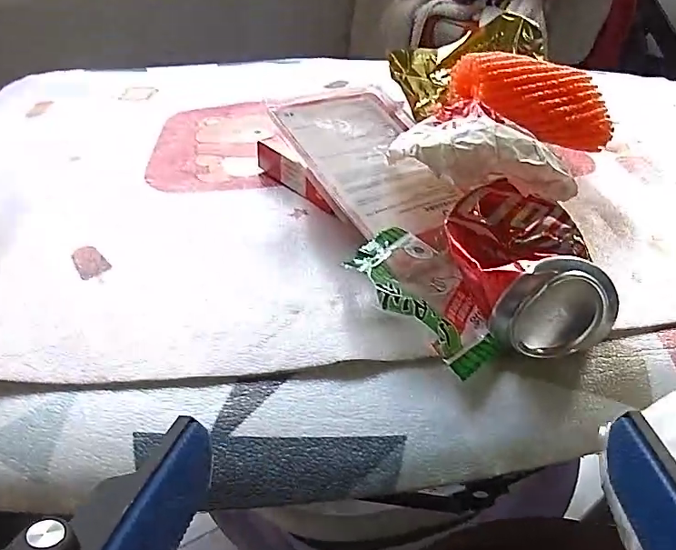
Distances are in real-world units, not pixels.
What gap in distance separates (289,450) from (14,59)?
113.6cm

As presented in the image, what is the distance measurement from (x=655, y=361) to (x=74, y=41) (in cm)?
121.3

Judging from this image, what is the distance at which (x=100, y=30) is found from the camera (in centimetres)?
106.4

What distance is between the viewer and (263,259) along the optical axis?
32.6cm

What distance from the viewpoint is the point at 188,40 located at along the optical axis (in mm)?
1197

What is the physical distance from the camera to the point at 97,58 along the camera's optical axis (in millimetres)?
1096

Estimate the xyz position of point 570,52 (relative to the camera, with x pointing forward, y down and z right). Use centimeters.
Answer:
(114.6, -52.1, 52.9)

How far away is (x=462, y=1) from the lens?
1163mm

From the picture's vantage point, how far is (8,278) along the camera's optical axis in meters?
0.305

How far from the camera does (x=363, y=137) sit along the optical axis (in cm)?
37.4

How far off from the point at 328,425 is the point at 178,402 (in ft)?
0.227

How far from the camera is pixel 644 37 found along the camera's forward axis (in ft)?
4.277

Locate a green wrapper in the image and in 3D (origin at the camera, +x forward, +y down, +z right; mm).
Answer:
[422, 298], at (272, 12, 41)

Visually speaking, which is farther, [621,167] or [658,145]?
[658,145]

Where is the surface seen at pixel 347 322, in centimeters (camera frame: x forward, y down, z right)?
(28.4, 2.4, 0.5)

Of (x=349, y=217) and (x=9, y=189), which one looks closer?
(x=349, y=217)

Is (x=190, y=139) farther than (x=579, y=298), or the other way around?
(x=190, y=139)

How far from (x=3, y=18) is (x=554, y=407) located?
1.198 metres
